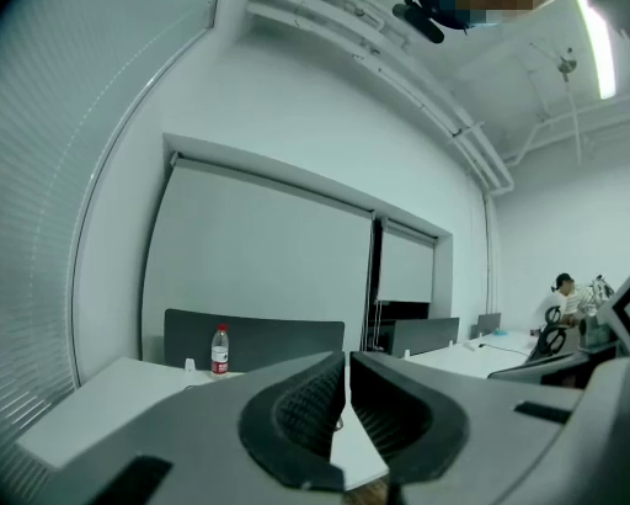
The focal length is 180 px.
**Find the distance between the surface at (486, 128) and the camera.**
Depth: 1.471 m.

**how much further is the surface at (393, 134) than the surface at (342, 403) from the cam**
Depth difference is 1.159 m.

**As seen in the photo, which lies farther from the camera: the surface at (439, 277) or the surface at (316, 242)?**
The surface at (439, 277) is further.

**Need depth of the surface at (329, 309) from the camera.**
Looks like 1.052 m.

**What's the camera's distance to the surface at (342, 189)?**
Maybe 1.060 m.

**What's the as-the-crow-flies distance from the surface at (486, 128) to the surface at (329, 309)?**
approx 2.797 m

